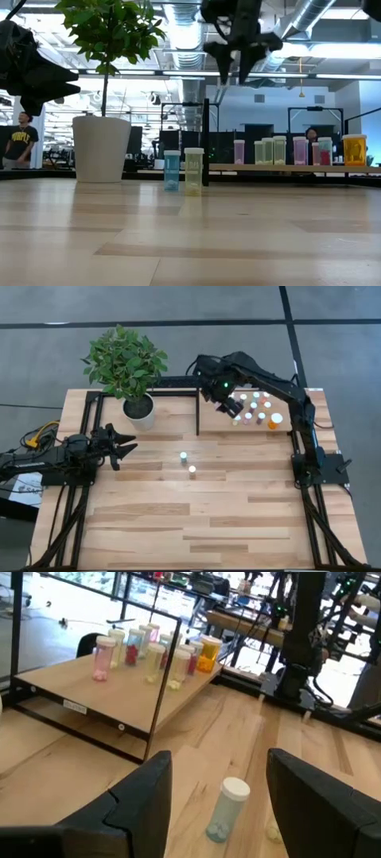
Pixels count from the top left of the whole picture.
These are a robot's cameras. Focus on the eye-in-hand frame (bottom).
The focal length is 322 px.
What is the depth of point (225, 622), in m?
2.134
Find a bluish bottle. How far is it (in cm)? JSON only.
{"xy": [226, 810], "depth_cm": 30.4}
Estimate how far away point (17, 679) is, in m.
0.415
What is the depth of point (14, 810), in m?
0.287
